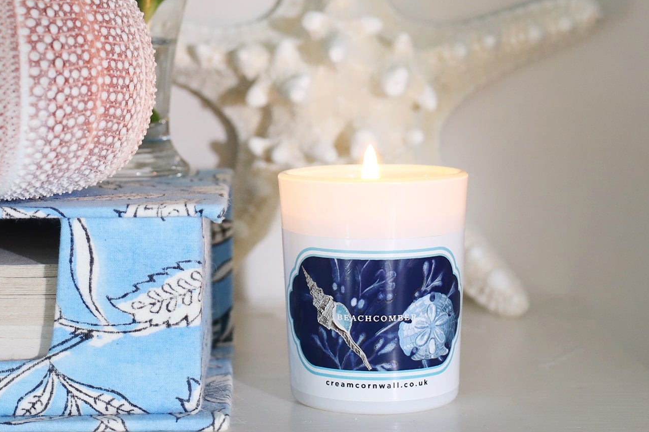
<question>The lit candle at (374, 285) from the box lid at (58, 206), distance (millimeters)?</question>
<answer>about 93mm</answer>
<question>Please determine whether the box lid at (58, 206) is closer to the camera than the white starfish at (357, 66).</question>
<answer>yes</answer>
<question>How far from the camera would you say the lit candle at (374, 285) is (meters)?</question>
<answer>about 0.417m</answer>
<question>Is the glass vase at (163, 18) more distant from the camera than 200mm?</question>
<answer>yes</answer>
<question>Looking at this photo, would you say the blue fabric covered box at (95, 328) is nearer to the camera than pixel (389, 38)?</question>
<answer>yes</answer>
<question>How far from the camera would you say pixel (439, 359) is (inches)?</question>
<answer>about 16.7in</answer>
